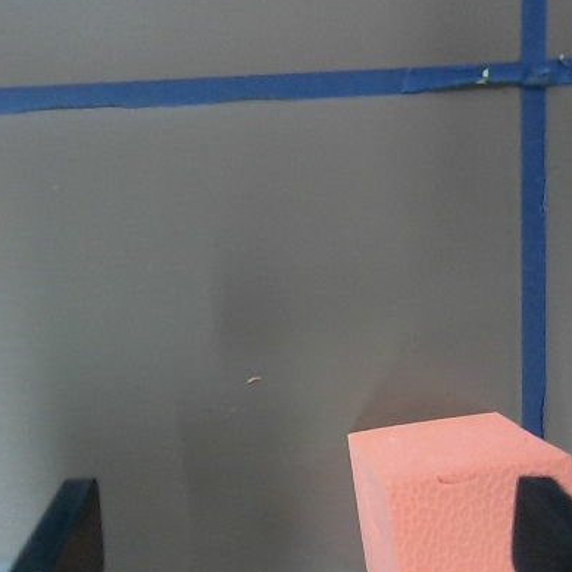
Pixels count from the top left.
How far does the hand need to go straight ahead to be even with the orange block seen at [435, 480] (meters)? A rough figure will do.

Something like 0.05 m.

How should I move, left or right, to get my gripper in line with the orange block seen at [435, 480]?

Right, judging by the image.

